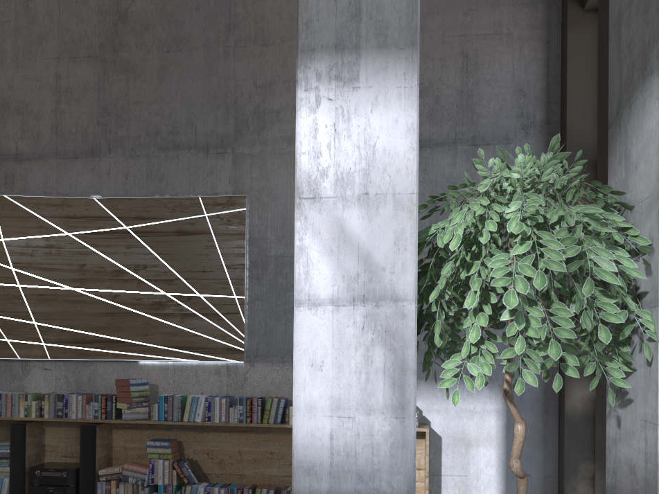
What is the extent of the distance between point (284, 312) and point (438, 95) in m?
2.33

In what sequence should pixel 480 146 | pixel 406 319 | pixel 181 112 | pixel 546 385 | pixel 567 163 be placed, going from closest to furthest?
pixel 406 319 < pixel 567 163 < pixel 546 385 < pixel 480 146 < pixel 181 112

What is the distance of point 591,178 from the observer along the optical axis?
16.9ft

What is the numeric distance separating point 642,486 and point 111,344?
187 inches

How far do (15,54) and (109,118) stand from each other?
1172mm

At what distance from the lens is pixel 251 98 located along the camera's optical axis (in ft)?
19.1

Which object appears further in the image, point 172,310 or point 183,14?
point 183,14

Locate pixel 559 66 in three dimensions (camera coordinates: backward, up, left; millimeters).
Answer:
(-5518, 1516, -1966)

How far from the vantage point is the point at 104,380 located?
5.57 metres

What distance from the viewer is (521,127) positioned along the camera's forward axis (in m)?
5.47

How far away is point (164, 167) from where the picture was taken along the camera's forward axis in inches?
229

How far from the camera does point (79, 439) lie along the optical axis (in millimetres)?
5494

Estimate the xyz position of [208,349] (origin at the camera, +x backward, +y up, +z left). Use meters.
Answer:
(-5.45, -0.93, 1.10)

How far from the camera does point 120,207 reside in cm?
577

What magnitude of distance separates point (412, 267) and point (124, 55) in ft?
16.3

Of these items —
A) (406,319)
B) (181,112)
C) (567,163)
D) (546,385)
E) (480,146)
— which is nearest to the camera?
(406,319)

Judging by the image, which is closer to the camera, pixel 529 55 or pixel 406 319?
pixel 406 319

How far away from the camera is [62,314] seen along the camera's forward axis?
5600 millimetres

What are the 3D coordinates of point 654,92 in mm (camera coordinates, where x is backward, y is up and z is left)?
(-2032, 481, -1028)

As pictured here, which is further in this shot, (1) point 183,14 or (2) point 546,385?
(1) point 183,14

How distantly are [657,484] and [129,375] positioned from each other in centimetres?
476

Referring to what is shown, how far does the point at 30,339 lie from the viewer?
560cm

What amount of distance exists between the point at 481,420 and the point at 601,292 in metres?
3.49
